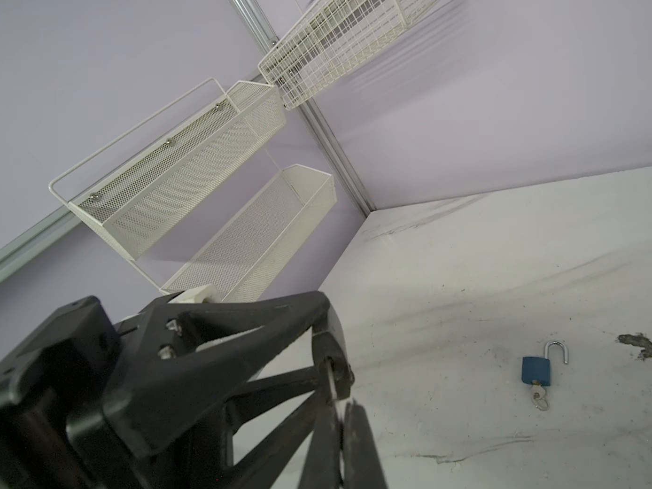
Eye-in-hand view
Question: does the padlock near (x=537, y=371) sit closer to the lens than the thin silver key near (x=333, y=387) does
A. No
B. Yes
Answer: A

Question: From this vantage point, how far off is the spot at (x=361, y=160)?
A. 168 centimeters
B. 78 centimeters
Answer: B

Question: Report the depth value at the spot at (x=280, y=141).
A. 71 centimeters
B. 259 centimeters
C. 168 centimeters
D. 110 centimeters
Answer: A

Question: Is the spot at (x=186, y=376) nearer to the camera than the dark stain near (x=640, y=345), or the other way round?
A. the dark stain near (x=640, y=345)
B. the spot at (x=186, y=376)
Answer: B

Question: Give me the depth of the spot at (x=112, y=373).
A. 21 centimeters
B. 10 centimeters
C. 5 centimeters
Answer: B

